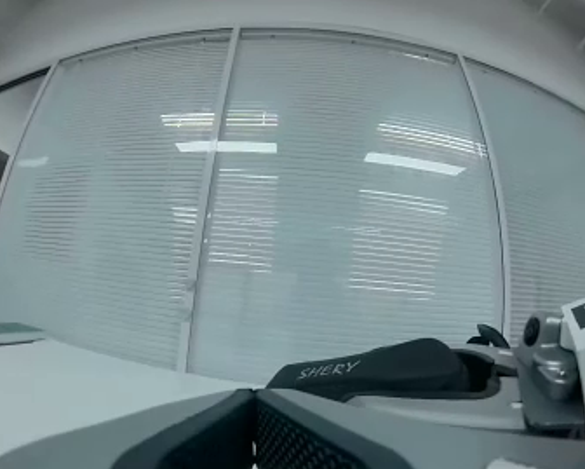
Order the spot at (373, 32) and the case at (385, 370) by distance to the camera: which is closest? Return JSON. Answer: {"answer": "case at (385, 370)"}
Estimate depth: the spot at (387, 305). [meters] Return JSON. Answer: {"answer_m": 0.82}
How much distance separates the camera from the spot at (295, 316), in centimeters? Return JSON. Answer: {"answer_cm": 80}
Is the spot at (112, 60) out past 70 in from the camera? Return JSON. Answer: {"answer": false}
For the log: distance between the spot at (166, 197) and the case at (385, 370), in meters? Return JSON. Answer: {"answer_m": 0.92}
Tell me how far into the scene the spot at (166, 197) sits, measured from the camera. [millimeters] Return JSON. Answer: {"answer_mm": 879}
